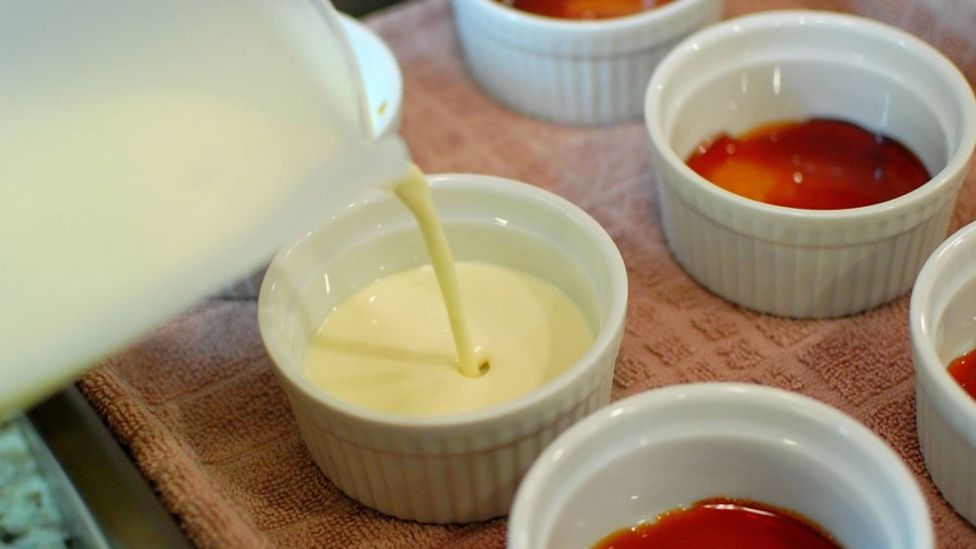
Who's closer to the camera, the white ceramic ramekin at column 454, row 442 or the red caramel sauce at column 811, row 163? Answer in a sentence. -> It looks like the white ceramic ramekin is nearer.
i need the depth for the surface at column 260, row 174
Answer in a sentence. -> It's 456 mm away.
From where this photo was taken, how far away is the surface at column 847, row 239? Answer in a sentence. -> That's 516 mm.
